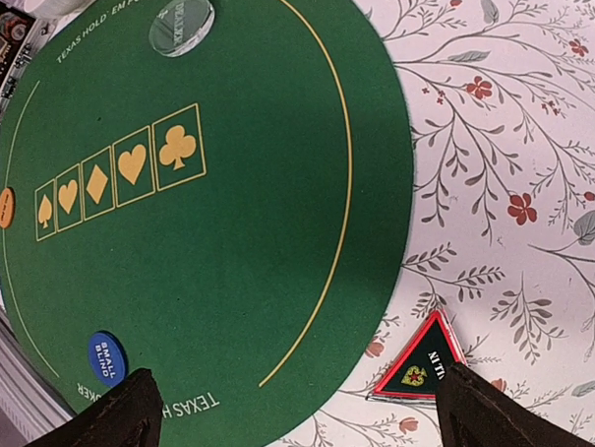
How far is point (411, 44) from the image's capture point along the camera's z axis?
0.18 metres

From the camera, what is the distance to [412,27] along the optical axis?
183mm

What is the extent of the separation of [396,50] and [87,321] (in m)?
0.32

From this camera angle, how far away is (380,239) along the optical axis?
0.594 ft

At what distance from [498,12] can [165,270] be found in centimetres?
29.1

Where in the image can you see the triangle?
(418,362)

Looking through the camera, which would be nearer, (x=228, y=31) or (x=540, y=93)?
(x=540, y=93)

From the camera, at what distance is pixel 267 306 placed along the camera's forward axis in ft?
0.65

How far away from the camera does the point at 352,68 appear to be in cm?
19.2

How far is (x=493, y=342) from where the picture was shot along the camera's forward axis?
0.16 metres

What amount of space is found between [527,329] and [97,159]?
338 mm

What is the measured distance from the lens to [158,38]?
0.23 m

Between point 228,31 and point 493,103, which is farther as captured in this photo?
point 228,31

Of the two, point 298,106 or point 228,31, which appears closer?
point 298,106

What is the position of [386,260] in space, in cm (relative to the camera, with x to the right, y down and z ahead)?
(4.9, 2.0, 18.0)

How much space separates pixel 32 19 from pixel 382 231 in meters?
0.49

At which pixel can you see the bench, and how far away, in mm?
(529,131), 159 mm

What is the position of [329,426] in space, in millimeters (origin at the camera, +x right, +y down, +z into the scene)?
(20, 126, 182)

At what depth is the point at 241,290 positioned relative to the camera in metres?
0.20
